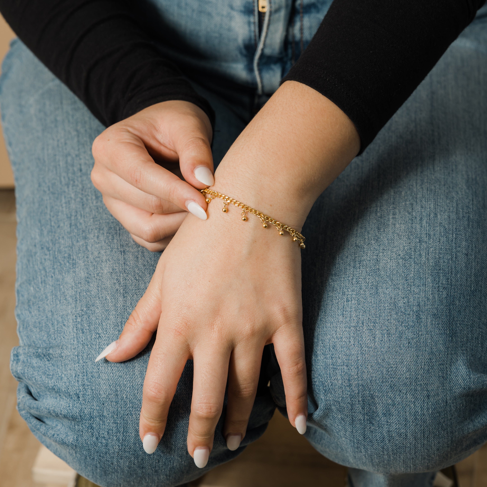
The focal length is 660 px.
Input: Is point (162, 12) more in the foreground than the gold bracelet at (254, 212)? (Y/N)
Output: N
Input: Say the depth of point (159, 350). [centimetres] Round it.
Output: ~33cm
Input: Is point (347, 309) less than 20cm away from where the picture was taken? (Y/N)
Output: N
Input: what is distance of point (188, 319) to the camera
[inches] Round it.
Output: ~13in
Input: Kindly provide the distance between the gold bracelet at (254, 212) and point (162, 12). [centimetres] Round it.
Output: ~17cm
